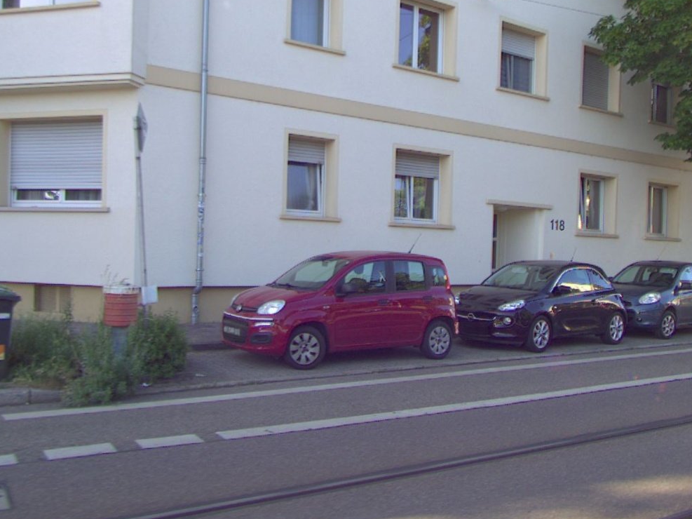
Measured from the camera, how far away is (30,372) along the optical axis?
7063mm

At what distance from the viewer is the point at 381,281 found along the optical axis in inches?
396

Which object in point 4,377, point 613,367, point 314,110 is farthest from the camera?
point 314,110

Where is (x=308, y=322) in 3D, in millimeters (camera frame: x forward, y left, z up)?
(9094, 514, -795)

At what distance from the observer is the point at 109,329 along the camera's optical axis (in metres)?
7.67

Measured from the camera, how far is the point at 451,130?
15412mm

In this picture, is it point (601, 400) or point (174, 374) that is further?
point (174, 374)

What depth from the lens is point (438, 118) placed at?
1507cm

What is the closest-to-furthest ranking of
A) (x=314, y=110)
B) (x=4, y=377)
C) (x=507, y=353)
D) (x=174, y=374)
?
(x=4, y=377) < (x=174, y=374) < (x=507, y=353) < (x=314, y=110)

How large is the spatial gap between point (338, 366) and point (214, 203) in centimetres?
431

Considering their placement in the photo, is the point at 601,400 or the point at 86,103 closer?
the point at 601,400

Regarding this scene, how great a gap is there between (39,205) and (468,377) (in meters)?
7.68

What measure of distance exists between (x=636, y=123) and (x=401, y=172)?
8357 mm

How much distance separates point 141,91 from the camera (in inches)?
441

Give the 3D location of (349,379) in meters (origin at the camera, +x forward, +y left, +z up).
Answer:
(8.34, -0.04, -1.38)

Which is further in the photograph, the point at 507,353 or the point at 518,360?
the point at 507,353

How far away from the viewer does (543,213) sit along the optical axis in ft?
56.9

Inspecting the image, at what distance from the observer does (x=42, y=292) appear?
11.9 m

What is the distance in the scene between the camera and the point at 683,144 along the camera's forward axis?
57.4 feet

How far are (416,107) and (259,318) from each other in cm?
734

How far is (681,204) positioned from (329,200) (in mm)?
12854

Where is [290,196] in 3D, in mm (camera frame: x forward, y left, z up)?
(13365, 1096, 1164)

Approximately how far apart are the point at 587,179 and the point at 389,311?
11.7 meters
